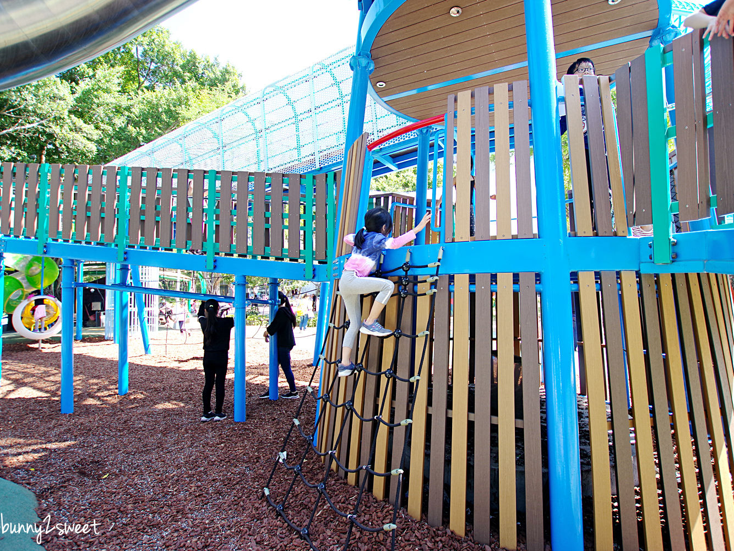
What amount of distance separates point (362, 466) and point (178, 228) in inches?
166

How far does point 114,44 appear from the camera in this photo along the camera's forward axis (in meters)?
3.17

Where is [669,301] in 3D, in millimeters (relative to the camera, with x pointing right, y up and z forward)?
(2003, -172, 2783)

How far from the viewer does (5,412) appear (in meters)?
6.15

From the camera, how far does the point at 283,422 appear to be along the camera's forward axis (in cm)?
557

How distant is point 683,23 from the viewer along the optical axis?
2.25 metres

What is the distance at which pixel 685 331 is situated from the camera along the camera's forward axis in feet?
9.14

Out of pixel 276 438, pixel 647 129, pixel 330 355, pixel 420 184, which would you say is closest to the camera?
pixel 647 129

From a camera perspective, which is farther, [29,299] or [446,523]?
[29,299]

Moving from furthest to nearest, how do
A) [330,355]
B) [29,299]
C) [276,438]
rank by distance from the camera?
[29,299]
[276,438]
[330,355]

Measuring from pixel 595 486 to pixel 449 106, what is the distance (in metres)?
2.79

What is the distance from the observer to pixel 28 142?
16.1 meters

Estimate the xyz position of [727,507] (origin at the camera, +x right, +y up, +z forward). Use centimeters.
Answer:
(230, -148, 268)

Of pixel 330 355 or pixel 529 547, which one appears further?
pixel 330 355

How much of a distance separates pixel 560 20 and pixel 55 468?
6763 mm

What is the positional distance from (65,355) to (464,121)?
6.38 metres

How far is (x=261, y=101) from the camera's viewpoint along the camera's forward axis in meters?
10.0

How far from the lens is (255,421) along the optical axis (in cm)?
563

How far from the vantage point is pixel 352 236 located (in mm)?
3545

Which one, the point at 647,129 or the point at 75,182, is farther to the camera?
the point at 75,182

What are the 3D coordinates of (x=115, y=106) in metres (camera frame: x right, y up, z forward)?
(-11.28, 7.60, 19.58)

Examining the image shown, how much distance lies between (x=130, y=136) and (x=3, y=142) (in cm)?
537

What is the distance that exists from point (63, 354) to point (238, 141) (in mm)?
6447
